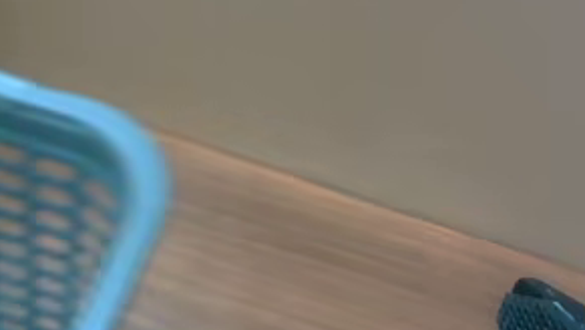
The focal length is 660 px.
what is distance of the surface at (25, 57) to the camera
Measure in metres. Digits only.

0.730

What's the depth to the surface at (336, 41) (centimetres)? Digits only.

62.3

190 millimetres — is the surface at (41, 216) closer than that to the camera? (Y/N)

N

